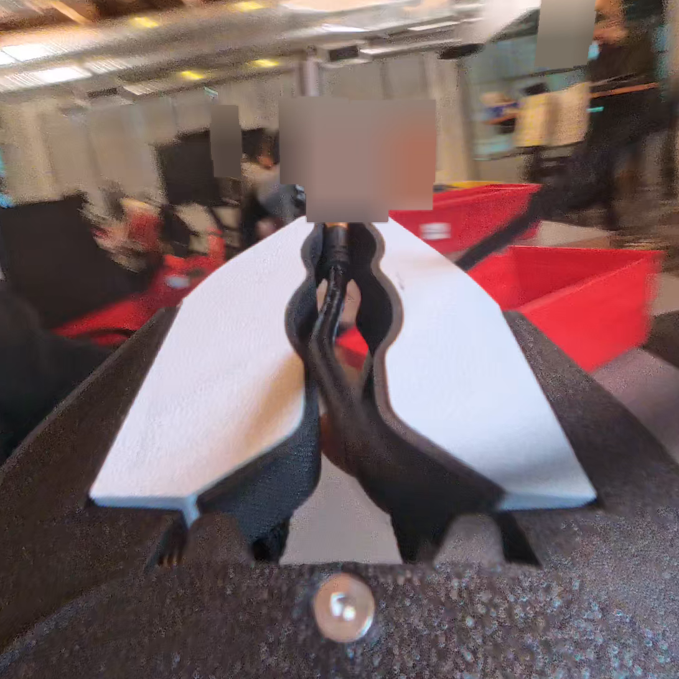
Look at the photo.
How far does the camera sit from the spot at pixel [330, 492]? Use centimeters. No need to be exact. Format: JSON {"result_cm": 42}
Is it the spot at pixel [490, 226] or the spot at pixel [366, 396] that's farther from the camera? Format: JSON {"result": "spot at pixel [490, 226]"}
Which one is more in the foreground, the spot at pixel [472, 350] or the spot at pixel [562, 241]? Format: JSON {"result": "spot at pixel [472, 350]"}
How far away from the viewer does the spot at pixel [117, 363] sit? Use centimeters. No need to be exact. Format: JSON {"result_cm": 9}
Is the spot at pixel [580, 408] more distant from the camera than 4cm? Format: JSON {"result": true}
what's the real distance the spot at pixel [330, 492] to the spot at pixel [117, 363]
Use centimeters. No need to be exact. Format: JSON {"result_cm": 36}
